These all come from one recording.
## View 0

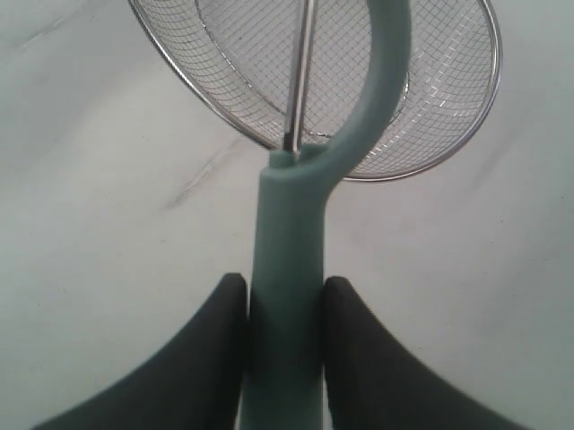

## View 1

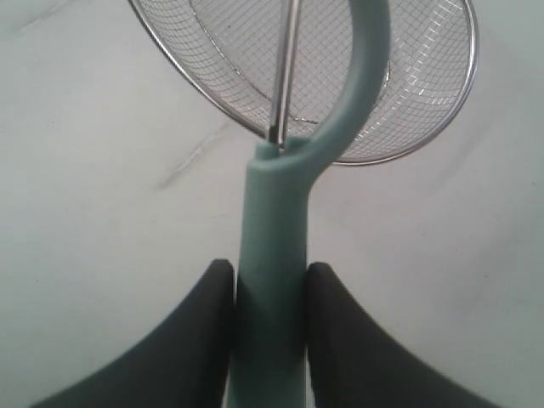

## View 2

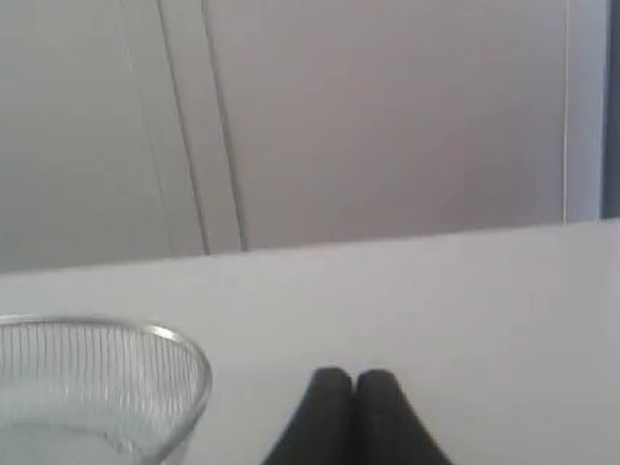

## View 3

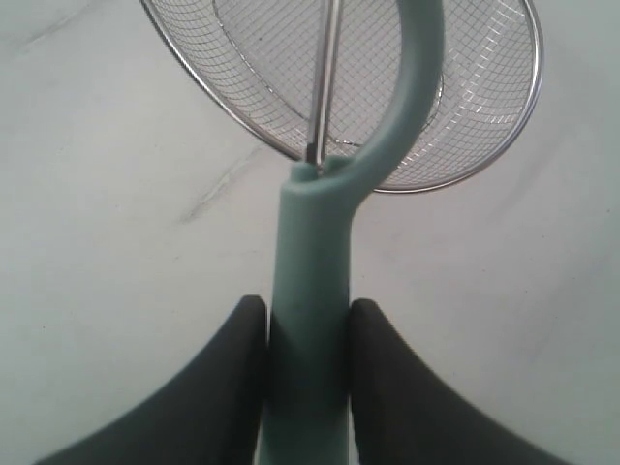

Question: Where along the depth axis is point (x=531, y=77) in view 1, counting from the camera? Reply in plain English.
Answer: The estimated depth of point (x=531, y=77) in view 1 from the camera is 36.7 centimetres.

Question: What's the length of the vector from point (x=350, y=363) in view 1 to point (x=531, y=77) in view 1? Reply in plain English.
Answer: The Euclidean distance from point (x=350, y=363) in view 1 to point (x=531, y=77) in view 1 measures 38.7 centimetres.

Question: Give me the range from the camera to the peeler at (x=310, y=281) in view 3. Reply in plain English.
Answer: The peeler at (x=310, y=281) in view 3 lies at roughly 11.0 centimetres from the camera.

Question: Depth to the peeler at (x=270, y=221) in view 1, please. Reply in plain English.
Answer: The picture puts the peeler at (x=270, y=221) in view 1 at a depth of 10.7 centimetres.

